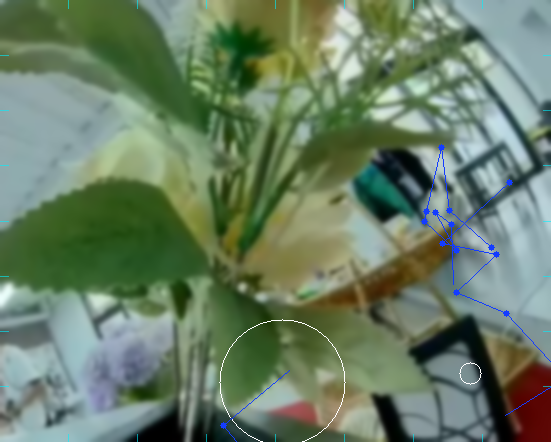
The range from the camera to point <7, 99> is 40.7 in.
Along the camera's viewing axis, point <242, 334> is 3.1 in out.
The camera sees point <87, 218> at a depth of 2.3 in.
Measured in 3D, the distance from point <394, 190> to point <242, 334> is 132.6 in.
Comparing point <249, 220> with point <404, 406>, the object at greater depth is point <404, 406>.
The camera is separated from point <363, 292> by 9.7 in.
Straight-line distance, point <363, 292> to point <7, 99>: 86.8 in.
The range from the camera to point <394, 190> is 121.8 in.
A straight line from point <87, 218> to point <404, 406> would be 10.5 in long.
